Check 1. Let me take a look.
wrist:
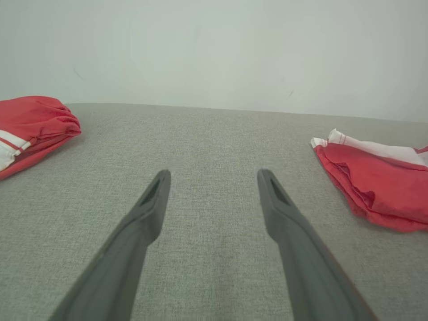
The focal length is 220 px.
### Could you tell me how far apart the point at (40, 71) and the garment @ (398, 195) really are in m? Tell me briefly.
~0.803 m

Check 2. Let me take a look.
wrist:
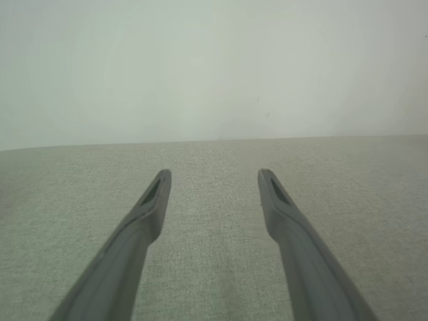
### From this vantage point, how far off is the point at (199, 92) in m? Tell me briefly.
Close to 0.509 m.

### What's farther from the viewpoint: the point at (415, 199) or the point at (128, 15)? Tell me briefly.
The point at (128, 15), it's more distant.

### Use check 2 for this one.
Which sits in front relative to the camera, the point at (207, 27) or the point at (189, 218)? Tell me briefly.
Looks like the point at (189, 218).

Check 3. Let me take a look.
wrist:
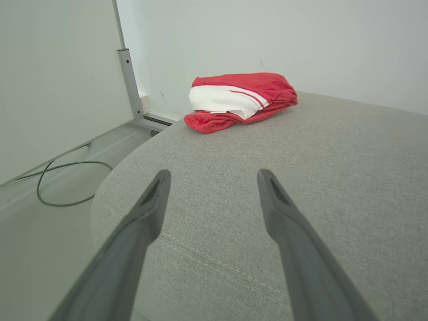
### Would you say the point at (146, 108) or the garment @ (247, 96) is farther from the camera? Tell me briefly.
It would be the point at (146, 108).

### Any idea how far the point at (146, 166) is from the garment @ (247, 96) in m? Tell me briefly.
Estimated: 0.205 m.

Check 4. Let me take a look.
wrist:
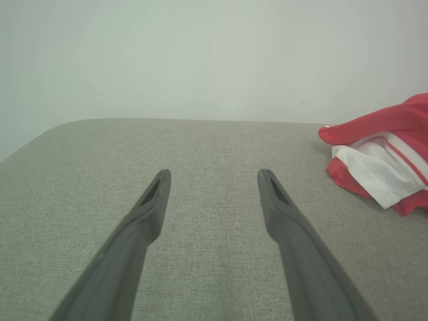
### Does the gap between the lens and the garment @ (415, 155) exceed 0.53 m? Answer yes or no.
no

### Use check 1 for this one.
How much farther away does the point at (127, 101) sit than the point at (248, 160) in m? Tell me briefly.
About 0.336 m further away.

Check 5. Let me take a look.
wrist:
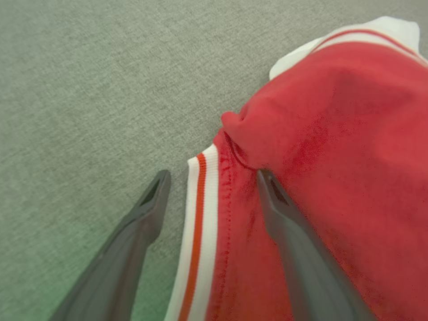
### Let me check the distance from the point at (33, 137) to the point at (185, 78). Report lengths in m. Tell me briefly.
Around 0.082 m, point to point.

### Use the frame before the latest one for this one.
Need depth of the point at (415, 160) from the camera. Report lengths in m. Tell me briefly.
About 0.219 m.

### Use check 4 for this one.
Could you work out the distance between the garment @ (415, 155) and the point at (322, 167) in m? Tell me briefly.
approx 0.105 m

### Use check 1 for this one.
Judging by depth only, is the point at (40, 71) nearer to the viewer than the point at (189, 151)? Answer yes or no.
no

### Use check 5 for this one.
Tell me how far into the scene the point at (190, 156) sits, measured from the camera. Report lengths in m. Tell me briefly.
The depth is 0.110 m.

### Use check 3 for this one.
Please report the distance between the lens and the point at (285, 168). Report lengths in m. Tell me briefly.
The point at (285, 168) sits about 0.284 m away.

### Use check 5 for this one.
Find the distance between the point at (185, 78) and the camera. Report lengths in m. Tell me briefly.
Looks like 0.127 m.

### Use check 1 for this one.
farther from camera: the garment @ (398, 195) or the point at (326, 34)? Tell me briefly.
Looks like the point at (326, 34).

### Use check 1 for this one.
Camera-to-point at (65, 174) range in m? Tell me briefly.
Roughly 0.248 m.

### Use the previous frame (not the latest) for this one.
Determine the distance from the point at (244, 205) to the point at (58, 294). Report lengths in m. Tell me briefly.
Straight line: 0.187 m.

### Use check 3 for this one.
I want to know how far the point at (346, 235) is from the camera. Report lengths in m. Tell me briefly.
Depth: 0.211 m.

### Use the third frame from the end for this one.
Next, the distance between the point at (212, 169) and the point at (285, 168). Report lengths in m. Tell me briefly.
Approximately 0.096 m.

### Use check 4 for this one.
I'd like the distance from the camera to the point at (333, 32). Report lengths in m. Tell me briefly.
Close to 0.548 m.

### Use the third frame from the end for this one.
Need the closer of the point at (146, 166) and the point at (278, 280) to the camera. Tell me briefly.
the point at (278, 280)

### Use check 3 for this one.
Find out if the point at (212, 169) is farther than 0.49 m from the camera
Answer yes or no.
no

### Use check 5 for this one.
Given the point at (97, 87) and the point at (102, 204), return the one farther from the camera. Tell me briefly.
Farther: the point at (97, 87)

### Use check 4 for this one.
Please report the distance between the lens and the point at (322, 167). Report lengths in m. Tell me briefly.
0.307 m.

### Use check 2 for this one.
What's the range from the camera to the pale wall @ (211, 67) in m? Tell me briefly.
The camera is 0.490 m from the pale wall @ (211, 67).

